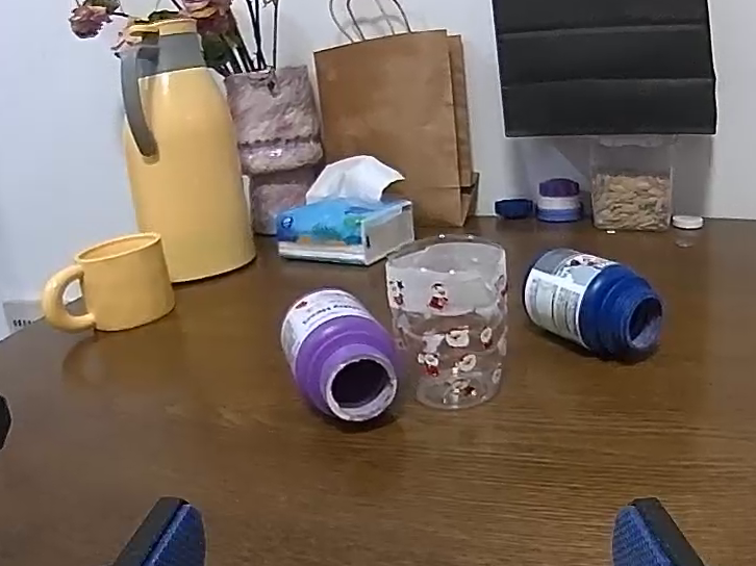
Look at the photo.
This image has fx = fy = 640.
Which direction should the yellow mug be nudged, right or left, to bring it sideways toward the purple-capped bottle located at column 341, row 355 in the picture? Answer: Right
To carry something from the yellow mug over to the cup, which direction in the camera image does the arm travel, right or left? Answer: Right
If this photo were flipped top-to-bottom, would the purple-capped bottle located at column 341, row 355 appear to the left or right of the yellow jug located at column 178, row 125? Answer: Right
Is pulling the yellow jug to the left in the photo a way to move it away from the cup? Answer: Yes
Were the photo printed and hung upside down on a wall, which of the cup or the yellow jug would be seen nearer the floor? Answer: The yellow jug
